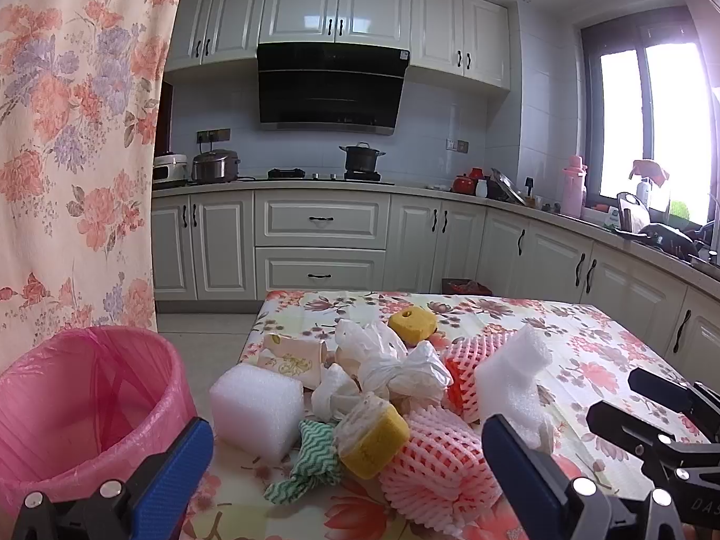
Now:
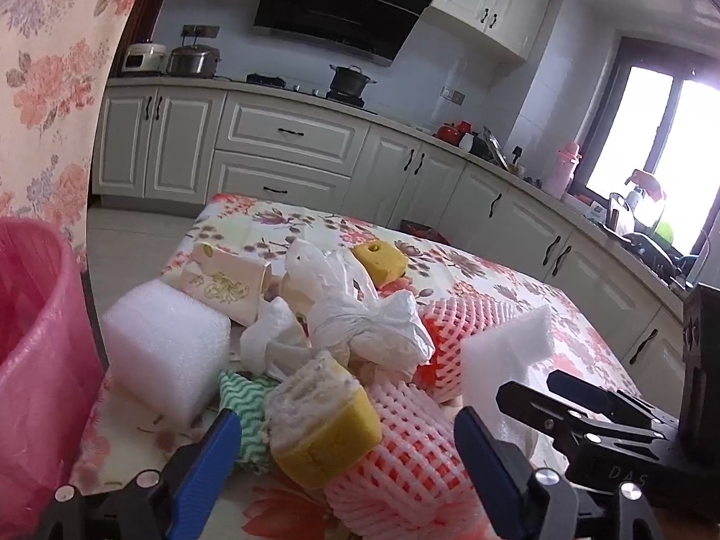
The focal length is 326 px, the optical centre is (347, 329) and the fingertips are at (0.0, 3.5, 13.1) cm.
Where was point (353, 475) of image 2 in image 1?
[397, 468]
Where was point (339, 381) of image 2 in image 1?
[377, 405]
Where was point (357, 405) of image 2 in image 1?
[389, 415]
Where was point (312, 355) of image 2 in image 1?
[362, 398]
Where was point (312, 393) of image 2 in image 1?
[362, 417]
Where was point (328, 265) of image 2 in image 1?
[366, 335]
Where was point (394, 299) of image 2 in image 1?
[416, 349]
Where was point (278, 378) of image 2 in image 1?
[341, 418]
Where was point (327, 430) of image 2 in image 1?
[371, 434]
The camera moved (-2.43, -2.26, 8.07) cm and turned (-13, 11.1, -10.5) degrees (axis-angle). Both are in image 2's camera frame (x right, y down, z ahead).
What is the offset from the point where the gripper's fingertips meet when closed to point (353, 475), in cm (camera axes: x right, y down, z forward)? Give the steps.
In image 1: (397, 468)
Lens distortion: small
With the camera's turn undone = (397, 468) rotated by (13, -11.1, 10.5) degrees = (315, 387)
Shift in y = 387 - 475 = -88 px
Pixels from centre = 387 - 329 = 58 px
Depth = (focal length * move down - pixels from centre * move ahead) / shift = (326 * (-2.26) - 58 * 8.07) / (-88) = (-736.76 - 468.06) / (-88) = -1204.82 / (-88) = 13.7 cm
Right of the camera: about 0.3 cm
Down from the camera: about 6.6 cm
From the fingertips = (right, down, depth) - fingertips = (0.3, 6.6, 13.7) - (0.0, 3.5, 13.1) = (0.3, 3.1, 0.6) cm
Between the fingers? no
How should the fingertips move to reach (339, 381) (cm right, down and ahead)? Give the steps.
In image 1: (377, 405)
Lens distortion: small
With the camera's turn undone = (377, 405) rotated by (13, -11.1, 10.5) degrees = (306, 328)
Shift in y = 328 - 381 = -53 px
Pixels from centre = 328 - 329 = -1 px
Depth = (focal length * move down - pixels from centre * move ahead) / shift = (326 * (-2.26) - (-1) * 8.07) / (-53) = (-736.76 - (-8.07)) / (-53) = -728.69 / (-53) = 13.7 cm
Right of the camera = (x - centre x) * depth / focal length = (339 - 347) * 13.7 / 326 = -0.3 cm
Down from the camera = (y - centre y) * depth / focal length = (381 - 329) * 13.7 / 326 = 2.2 cm
From the fingertips = (right, down, depth) - fingertips = (-0.3, 2.2, 13.7) - (0.0, 3.5, 13.1) = (-0.3, -1.3, 0.6) cm
Between the fingers? maybe
